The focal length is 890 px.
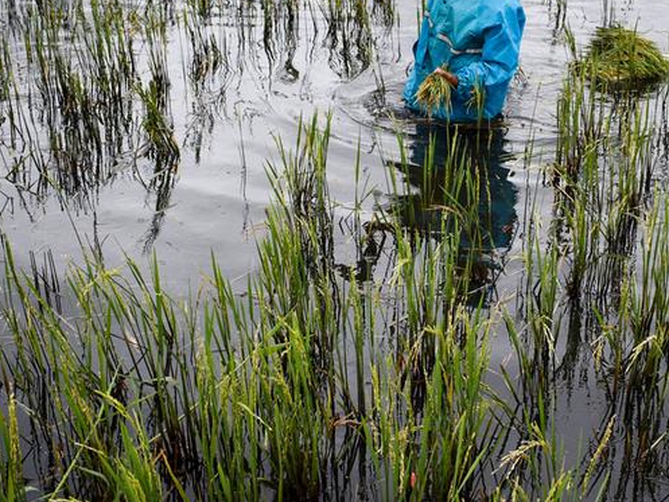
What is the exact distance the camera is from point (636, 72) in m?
6.37

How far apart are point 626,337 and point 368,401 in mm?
1100

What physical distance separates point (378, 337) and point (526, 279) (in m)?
0.63

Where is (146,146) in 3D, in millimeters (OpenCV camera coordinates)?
(-1127, -637, 5640)

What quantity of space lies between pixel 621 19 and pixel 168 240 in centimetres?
541

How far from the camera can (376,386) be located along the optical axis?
2.72m

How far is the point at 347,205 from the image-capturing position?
490cm

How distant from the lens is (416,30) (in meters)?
8.05

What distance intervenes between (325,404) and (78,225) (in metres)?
2.30

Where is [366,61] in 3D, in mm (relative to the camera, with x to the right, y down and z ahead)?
(274, -1517, 7185)

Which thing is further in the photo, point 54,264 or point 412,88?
point 412,88

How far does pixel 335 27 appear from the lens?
7777 millimetres

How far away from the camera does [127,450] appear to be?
6.83 ft

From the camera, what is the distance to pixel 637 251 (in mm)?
4093

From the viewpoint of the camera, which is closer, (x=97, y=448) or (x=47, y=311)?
(x=97, y=448)

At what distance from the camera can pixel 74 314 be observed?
389 cm

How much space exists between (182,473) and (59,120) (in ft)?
12.2

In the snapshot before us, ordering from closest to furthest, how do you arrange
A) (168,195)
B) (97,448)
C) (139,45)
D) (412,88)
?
(97,448)
(168,195)
(412,88)
(139,45)

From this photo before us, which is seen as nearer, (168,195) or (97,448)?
(97,448)

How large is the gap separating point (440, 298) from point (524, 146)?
2564 millimetres

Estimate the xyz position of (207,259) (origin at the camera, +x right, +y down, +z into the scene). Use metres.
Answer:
(-0.59, 0.04, 4.39)

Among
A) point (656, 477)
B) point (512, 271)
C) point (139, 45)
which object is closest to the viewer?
point (656, 477)

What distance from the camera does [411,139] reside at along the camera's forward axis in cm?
582
